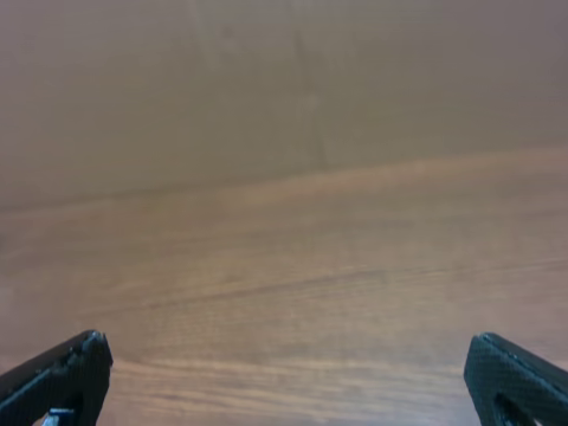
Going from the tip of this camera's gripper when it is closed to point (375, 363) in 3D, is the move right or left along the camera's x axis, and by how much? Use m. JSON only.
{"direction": "right", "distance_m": 0.081}

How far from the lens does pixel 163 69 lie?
0.61 m

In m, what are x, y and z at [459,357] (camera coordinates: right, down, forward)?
(0.150, 0.124, 0.325)

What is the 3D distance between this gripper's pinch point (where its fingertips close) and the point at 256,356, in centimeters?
30.4

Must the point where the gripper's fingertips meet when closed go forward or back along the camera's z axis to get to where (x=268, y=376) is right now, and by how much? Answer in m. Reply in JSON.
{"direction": "forward", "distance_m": 0.262}

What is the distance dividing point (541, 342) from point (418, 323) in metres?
0.10

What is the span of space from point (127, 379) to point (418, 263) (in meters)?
0.33

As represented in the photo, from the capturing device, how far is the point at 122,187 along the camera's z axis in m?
0.78

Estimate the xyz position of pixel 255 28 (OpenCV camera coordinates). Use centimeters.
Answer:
(-4.2, -26.6, 55.2)

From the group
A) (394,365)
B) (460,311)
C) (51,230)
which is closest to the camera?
(394,365)

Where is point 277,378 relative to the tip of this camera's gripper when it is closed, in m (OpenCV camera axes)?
(-0.007, 0.118, 0.258)

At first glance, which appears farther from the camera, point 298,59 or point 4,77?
point 4,77

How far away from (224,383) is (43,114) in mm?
625

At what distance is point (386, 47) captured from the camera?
534 mm

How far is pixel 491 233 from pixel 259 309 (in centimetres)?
28.0

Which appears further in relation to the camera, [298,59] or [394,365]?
[298,59]

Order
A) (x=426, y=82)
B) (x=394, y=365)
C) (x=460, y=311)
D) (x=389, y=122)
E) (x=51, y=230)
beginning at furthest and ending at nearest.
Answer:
(x=51, y=230), (x=389, y=122), (x=426, y=82), (x=460, y=311), (x=394, y=365)

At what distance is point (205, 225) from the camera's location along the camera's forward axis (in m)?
0.61

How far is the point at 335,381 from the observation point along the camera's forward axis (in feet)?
1.10

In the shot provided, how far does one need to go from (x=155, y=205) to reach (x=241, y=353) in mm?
416

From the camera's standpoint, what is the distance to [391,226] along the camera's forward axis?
1.624ft

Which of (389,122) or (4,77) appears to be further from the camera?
(4,77)

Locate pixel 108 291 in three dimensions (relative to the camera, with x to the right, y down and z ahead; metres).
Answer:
(-0.241, 0.108, 0.528)

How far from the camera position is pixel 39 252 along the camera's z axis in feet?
2.20

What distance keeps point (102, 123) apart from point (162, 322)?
0.42 meters

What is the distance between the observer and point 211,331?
16.57 inches

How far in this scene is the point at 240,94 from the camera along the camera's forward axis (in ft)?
2.02
